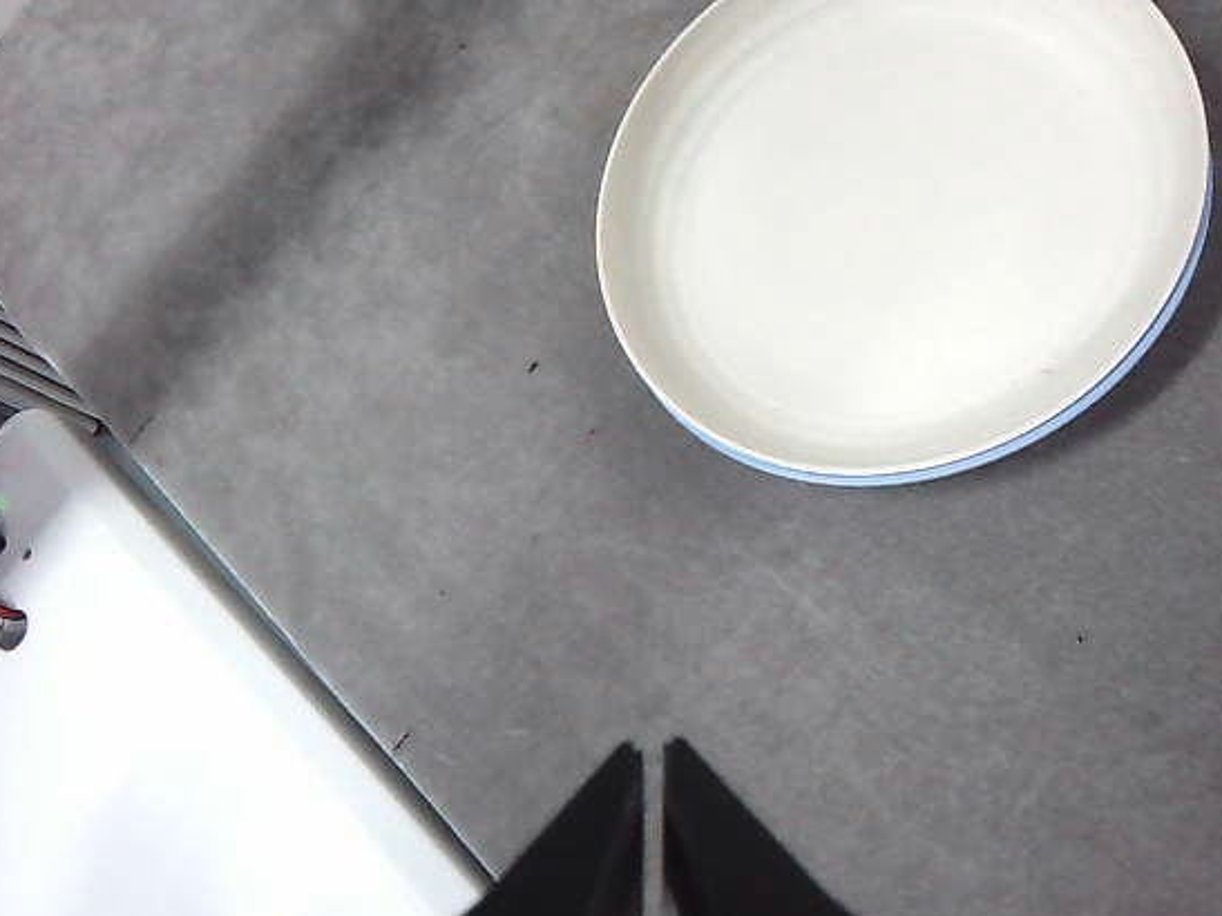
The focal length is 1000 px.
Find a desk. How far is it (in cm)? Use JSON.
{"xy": [990, 736], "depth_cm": 30.9}
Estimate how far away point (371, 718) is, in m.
0.389
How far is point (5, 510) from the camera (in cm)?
49.2
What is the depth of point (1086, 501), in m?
0.318
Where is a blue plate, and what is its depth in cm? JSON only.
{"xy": [1167, 302], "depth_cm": 29.9}
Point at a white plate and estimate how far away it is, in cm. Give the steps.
Pixel: (899, 226)
Edge pixels: (595, 243), (1205, 243)
Apparent size = 1205 - 595 = 610 px
Actual size ≈ 20.3 cm
Depth = focal length × actual size / apparent size = 1000 × 20.3 / 610 = 33.3 cm
